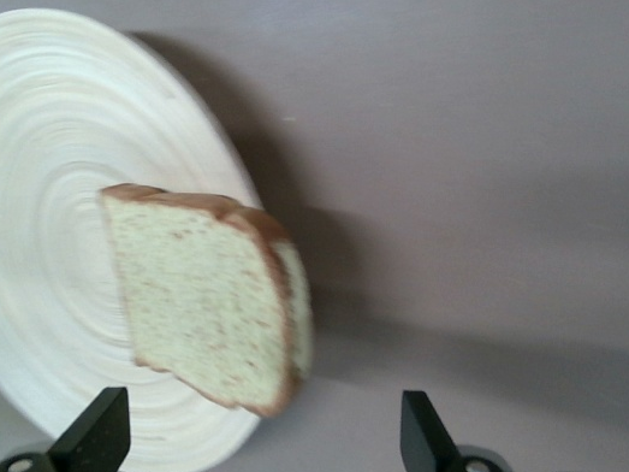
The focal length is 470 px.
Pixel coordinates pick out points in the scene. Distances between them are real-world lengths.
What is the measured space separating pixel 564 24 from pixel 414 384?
184mm

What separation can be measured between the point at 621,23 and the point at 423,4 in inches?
3.01

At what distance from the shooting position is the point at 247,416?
25.4 cm

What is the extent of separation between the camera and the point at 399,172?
0.745ft

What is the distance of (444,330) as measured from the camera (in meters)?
0.240

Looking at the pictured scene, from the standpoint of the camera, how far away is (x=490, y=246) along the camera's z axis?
0.220 m

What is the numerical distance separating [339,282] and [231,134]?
0.102 metres

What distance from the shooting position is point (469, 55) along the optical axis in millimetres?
202

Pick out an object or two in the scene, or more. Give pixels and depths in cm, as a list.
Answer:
- plate [21, 181]: 29.2 cm

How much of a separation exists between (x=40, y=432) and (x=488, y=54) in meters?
0.464

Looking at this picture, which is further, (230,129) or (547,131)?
(230,129)

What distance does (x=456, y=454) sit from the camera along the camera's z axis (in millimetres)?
115

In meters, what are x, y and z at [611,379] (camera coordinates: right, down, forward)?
(0.135, 0.066, 0.215)

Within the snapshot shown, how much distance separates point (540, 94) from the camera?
0.196m

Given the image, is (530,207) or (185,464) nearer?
(530,207)

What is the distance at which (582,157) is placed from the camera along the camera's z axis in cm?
19.7

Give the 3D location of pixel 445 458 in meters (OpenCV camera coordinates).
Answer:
(0.032, 0.054, 0.114)

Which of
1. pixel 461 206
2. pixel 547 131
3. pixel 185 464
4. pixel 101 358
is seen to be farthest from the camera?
pixel 101 358
